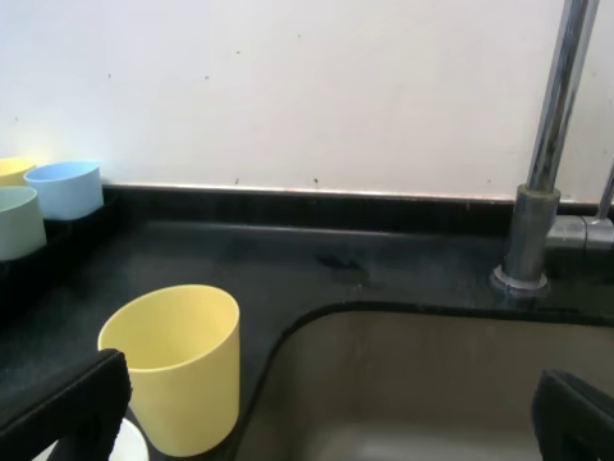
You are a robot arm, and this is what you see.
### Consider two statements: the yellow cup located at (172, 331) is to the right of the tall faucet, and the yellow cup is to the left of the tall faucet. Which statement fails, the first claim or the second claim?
The first claim

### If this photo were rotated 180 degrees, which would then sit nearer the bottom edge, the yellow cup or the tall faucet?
The tall faucet

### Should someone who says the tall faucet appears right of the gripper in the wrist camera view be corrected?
No

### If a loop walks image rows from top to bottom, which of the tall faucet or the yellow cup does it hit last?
The yellow cup

